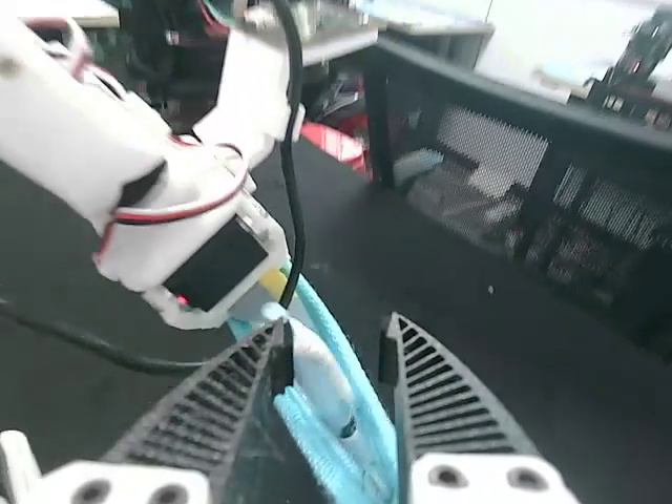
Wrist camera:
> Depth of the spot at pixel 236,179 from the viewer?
163 mm
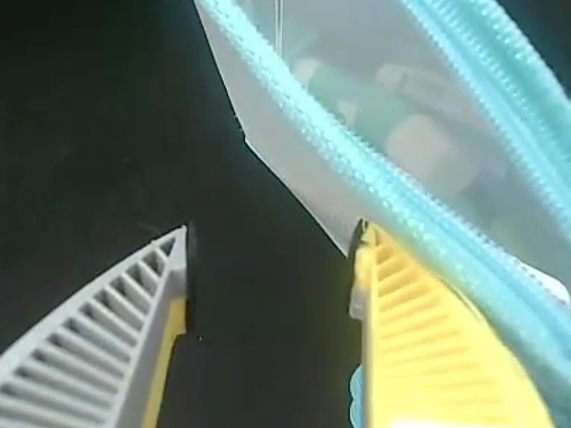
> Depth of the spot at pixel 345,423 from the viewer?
295 mm
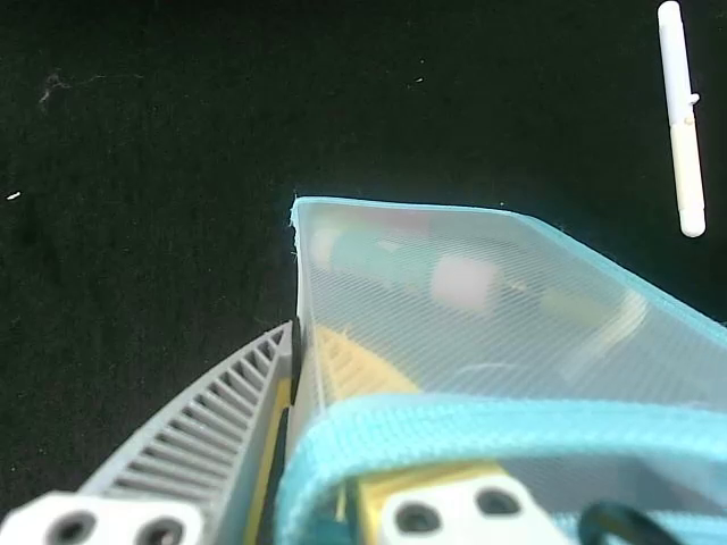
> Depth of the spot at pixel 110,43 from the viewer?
315 mm
